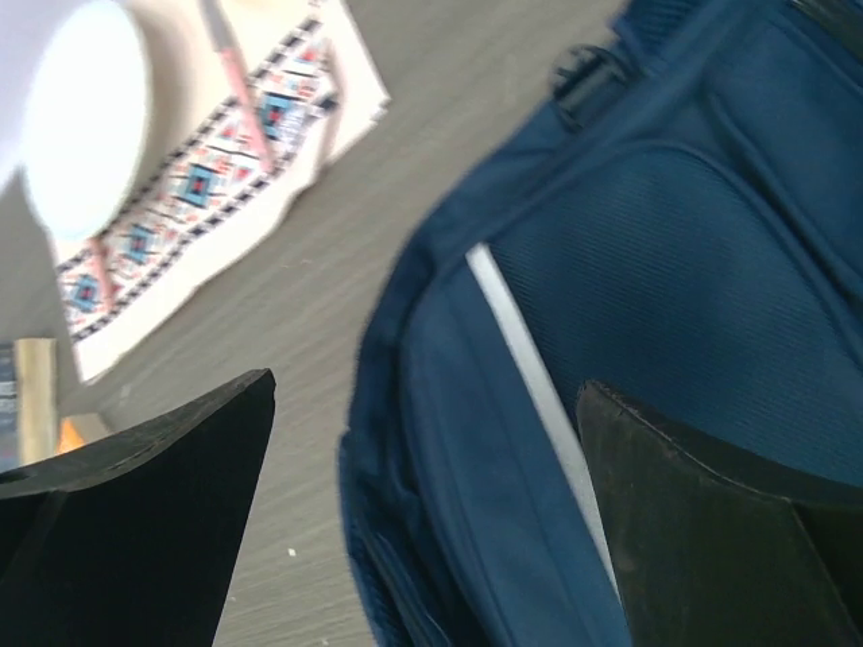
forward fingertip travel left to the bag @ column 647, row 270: 2.3 inches
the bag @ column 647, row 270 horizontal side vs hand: Right
